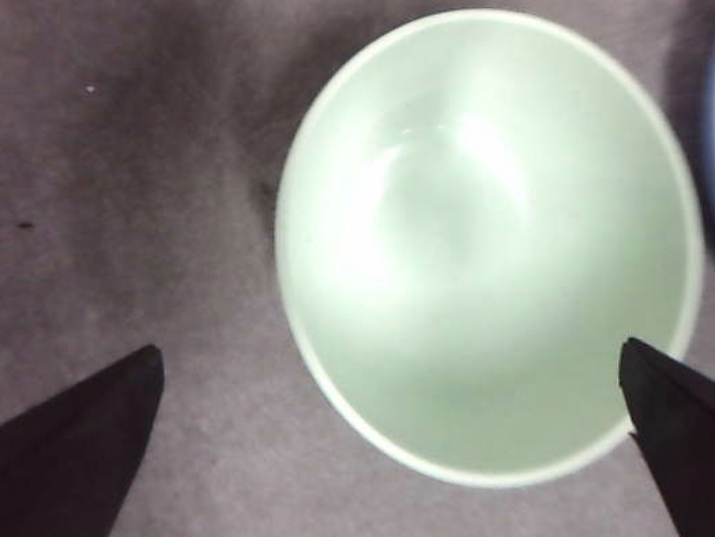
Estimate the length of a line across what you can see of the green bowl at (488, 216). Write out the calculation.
Real size ≈ 14.0 cm
Edges: (356, 428), (615, 62)
Size in the image = √((615 − 356)² + (428 − 62)²) = 448 px
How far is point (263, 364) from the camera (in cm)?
21.2
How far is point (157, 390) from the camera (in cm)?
12.1
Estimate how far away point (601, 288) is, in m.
0.222
